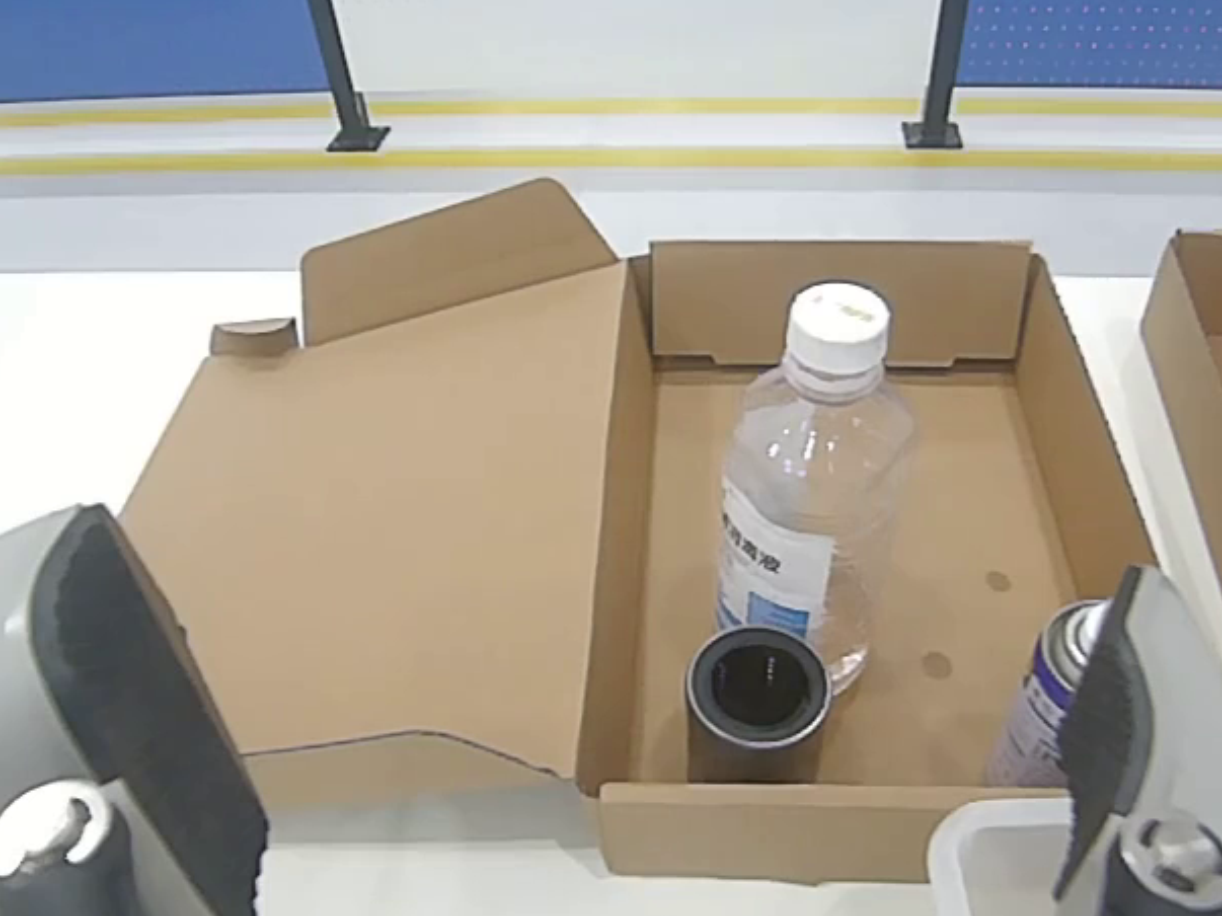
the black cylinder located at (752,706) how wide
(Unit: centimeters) Maybe 5.0cm.
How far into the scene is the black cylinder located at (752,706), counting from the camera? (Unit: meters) 0.353m or so.
